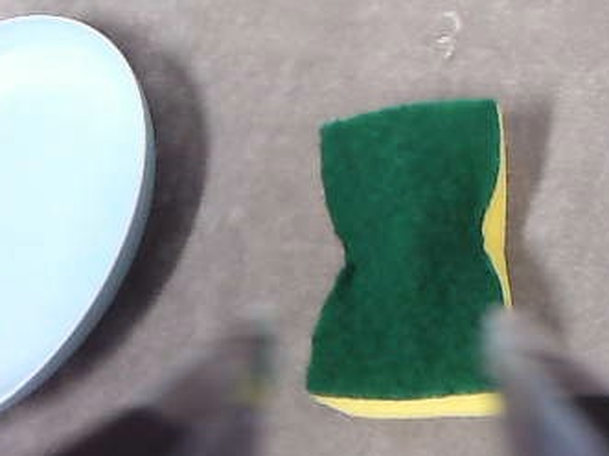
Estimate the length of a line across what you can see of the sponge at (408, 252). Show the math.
Real span ~ 10.3 cm
Endpoints: (408, 105), (408, 416)
Apparent span = 416 - 105 = 311 px
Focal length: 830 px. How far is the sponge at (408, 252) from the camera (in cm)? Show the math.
Distance from the camera = focal length * real span / apparent span = 830 * 10.3 / 311 = 27.5 cm
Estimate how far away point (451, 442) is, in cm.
27.3
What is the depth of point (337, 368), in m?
0.263
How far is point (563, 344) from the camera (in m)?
0.271
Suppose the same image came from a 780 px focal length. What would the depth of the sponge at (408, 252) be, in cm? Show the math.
Distance from the camera = focal length * real span / apparent span = 780 * 10.3 / 311 = 25.8 cm
